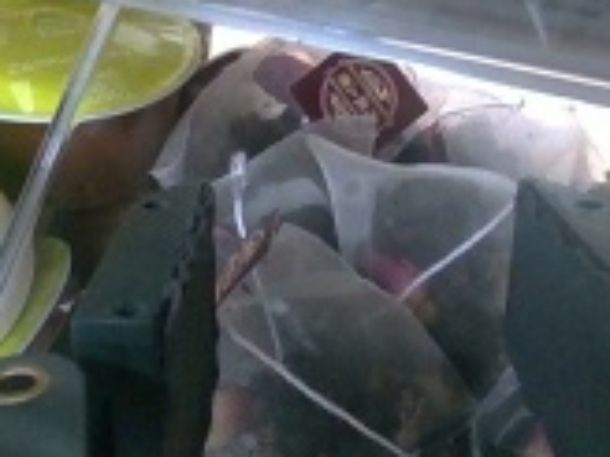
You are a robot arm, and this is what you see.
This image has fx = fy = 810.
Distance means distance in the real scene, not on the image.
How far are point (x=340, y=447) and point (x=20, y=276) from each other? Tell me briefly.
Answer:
60 millimeters or so.
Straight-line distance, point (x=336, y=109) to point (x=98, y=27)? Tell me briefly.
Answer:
roughly 46 millimeters
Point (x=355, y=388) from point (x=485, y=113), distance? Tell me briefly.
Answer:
The distance is about 60 millimeters.
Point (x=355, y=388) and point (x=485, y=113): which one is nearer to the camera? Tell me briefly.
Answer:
Point (x=355, y=388) is in front.
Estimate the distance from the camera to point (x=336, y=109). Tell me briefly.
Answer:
Roughly 149 millimeters from the viewpoint.
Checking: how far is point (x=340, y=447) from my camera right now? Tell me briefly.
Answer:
Point (x=340, y=447) sits about 127 millimeters away.
